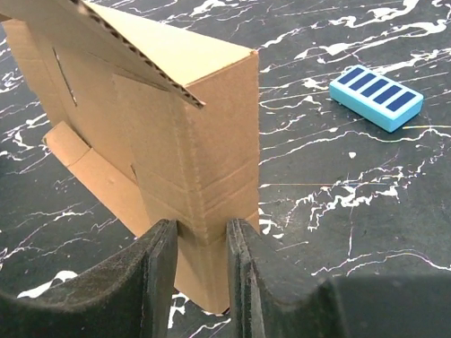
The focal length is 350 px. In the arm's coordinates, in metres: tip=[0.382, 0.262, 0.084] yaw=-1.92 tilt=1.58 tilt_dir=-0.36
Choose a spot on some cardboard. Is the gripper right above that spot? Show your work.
Cardboard: pixel (150, 102)
Spot straight below the gripper: (200, 226)
Offset right in the picture ~ -0.002 m
Offset up in the picture ~ 0.013 m
Picture right, in the arm's axes = (cos(yaw), sin(yaw)) = (cos(-1.92), sin(-1.92)) = (-0.342, -0.940)
Picture up, in the arm's axes = (-sin(yaw), cos(yaw)) = (0.940, -0.342)
Move = offset right * picture right + offset up * picture up = -0.002 * (-0.342, -0.940) + 0.013 * (0.940, -0.342) = (0.013, -0.003) m
Goal = tip + move = (0.382, 0.262) + (0.013, -0.003) = (0.395, 0.259) m
Distance to move = sqrt(0.013**2 + (-0.003)**2) = 0.013 m
Lined up (within 0.02 m)? 0.013 < 0.02, so yes
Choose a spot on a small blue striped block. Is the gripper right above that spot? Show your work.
Small blue striped block: pixel (385, 102)
Spot straight below the gripper: (200, 226)
Offset right in the picture ~ 0.113 m
Offset up in the picture ~ 0.106 m
Picture right, in the arm's axes = (cos(yaw), sin(yaw)) = (cos(-1.92), sin(-1.92)) = (-0.342, -0.940)
Picture up, in the arm's axes = (-sin(yaw), cos(yaw)) = (0.940, -0.342)
Move = offset right * picture right + offset up * picture up = 0.113 * (-0.342, -0.940) + 0.106 * (0.940, -0.342) = (0.061, -0.142) m
Goal = tip + move = (0.382, 0.262) + (0.061, -0.142) = (0.443, 0.120) m
Distance to move = sqrt(0.061**2 + (-0.142)**2) = 0.155 m
Lined up (within 0.02 m)? 0.155 >= 0.02, so no
